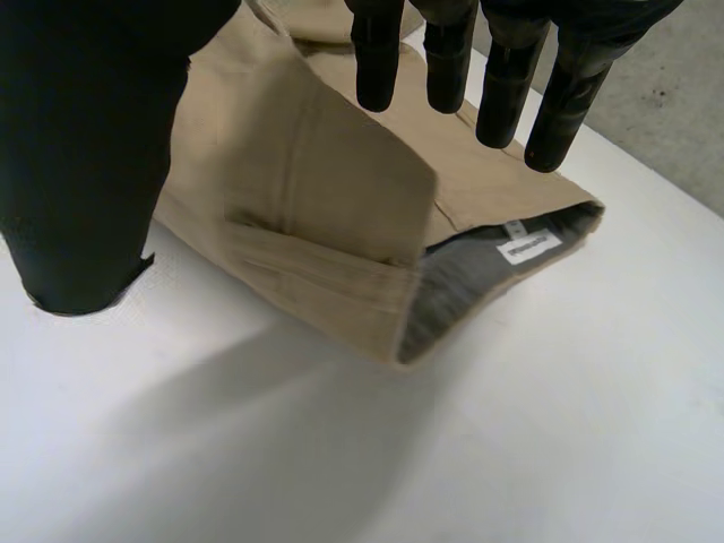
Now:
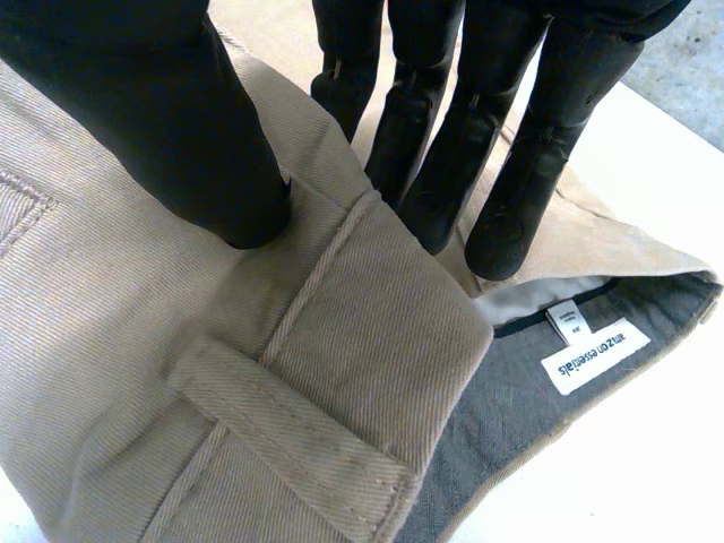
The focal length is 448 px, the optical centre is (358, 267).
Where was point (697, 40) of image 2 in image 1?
[662, 93]
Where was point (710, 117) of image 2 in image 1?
[679, 164]
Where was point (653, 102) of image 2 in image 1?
[625, 149]
